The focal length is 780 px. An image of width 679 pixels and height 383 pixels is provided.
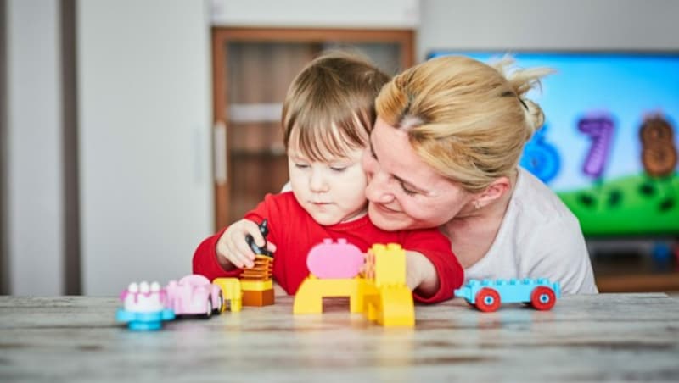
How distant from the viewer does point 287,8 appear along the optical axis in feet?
11.7

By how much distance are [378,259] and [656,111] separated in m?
3.22

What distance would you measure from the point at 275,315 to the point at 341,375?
1.21 ft

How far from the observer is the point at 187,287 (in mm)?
979

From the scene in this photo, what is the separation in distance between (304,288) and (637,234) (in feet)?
10.2

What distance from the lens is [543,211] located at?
144 centimetres

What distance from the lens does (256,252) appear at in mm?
1154

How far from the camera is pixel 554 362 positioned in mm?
733

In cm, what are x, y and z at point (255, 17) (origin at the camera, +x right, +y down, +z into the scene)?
(-38, -79, 356)

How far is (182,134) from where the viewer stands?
3.55m

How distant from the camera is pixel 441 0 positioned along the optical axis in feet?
13.3

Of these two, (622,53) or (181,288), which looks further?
(622,53)

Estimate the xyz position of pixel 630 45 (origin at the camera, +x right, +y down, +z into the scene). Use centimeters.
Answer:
(156, -79, 421)

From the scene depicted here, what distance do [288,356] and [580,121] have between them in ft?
10.6

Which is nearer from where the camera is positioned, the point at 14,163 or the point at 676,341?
the point at 676,341

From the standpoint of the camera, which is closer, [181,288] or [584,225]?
[181,288]

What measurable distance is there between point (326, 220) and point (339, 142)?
0.51ft

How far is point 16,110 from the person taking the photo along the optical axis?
3.91m

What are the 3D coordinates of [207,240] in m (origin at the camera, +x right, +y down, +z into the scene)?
(-0.22, 0.08, 1.33)

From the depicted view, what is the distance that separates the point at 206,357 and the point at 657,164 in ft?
11.4

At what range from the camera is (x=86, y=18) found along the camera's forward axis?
3.52 m
